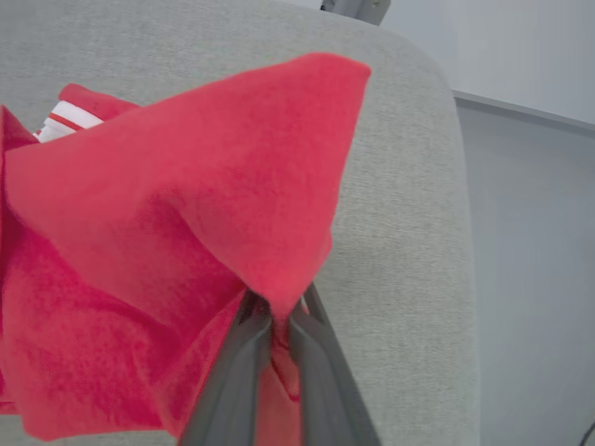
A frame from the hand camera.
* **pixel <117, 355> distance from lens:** 13.7 cm
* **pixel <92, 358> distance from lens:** 13.8 cm
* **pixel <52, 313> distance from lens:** 14.0 cm
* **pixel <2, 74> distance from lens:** 20.6 cm
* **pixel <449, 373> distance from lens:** 21.1 cm
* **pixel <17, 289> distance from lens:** 13.9 cm
